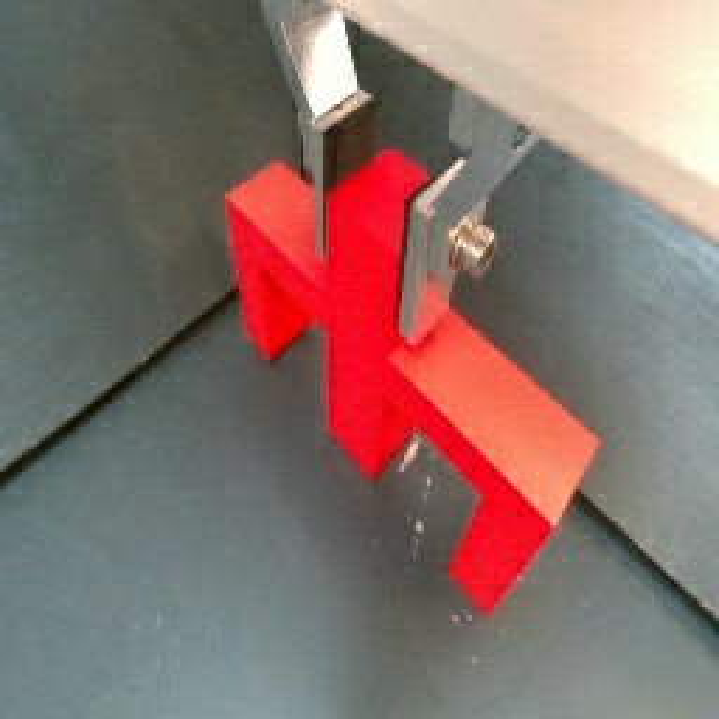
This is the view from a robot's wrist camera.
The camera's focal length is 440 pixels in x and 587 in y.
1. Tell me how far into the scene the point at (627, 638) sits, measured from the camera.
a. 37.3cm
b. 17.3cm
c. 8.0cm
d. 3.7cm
b
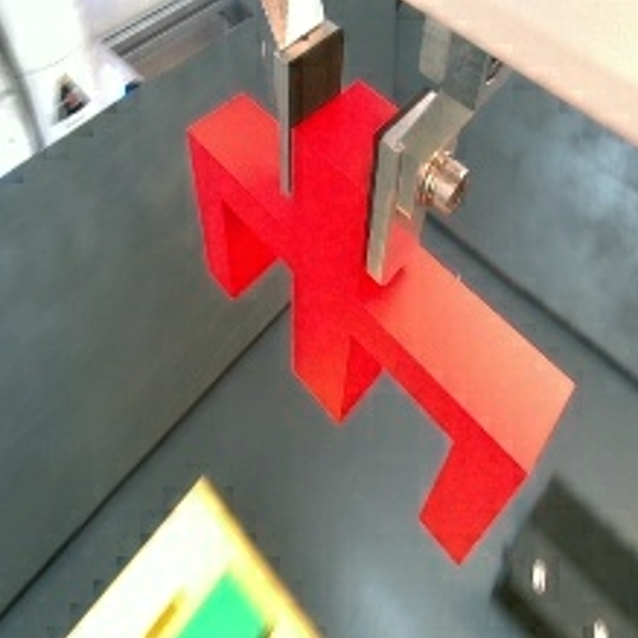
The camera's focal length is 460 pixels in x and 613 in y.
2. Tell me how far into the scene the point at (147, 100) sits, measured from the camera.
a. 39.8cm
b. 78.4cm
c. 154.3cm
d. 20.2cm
a
